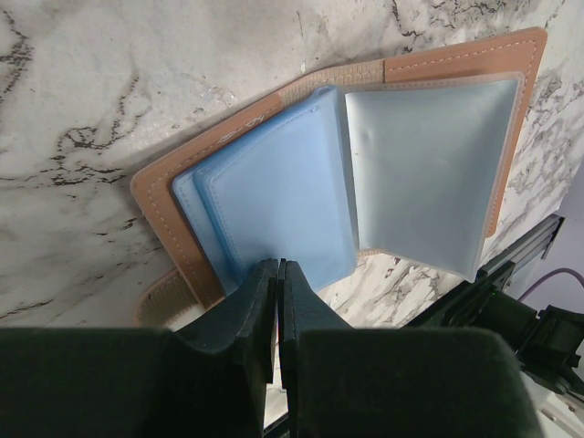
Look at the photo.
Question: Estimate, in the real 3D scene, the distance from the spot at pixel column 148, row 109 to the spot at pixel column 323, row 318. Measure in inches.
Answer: 2.9 inches

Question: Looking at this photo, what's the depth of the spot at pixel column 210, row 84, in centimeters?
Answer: 10.8 centimeters

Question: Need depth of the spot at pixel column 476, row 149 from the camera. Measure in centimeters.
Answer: 13.0 centimeters

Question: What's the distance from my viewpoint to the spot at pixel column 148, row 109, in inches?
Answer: 3.9 inches

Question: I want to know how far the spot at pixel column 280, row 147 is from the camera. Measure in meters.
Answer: 0.123 meters

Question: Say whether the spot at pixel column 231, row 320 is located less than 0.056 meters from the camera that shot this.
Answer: No

